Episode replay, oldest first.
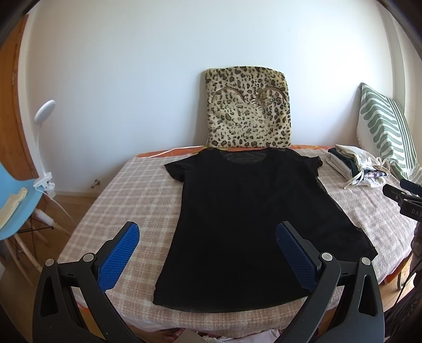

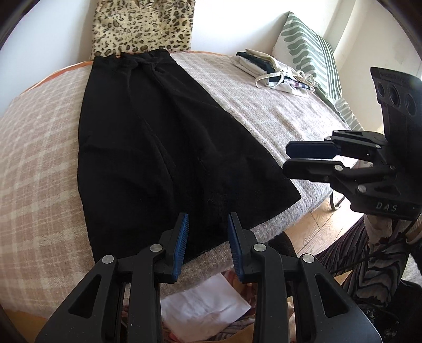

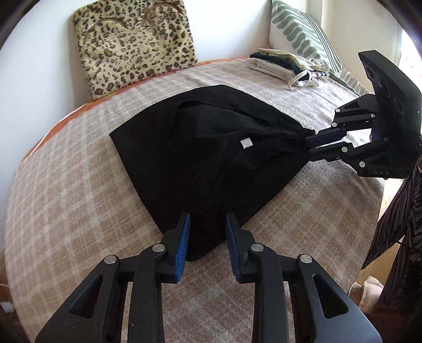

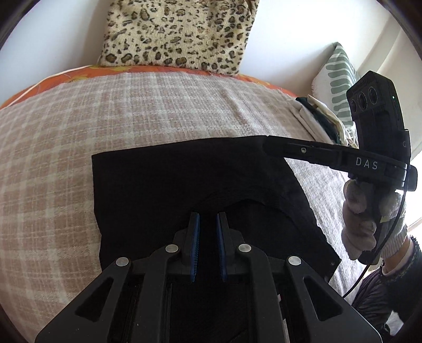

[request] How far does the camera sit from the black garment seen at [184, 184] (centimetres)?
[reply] 14.7
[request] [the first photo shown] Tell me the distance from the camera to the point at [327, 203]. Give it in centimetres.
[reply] 31.8
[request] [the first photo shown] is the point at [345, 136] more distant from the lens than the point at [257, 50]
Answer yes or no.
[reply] Yes
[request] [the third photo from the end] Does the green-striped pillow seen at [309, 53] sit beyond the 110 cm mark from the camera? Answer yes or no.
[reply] No
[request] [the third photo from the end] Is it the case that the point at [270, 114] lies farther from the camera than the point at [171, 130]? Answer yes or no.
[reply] Yes
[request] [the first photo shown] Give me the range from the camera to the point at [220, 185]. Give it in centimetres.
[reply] 42.7
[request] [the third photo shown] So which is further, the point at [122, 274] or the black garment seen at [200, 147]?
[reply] black garment seen at [200, 147]
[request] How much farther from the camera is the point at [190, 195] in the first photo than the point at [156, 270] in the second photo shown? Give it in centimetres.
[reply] 33.4
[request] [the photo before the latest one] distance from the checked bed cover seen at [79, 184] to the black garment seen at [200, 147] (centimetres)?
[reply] 17.8
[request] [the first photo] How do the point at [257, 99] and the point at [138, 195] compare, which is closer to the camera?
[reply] point at [138, 195]
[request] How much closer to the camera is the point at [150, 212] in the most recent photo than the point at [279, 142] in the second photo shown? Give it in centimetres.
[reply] 11.0
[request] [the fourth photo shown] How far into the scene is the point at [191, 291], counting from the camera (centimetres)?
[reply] 10.0
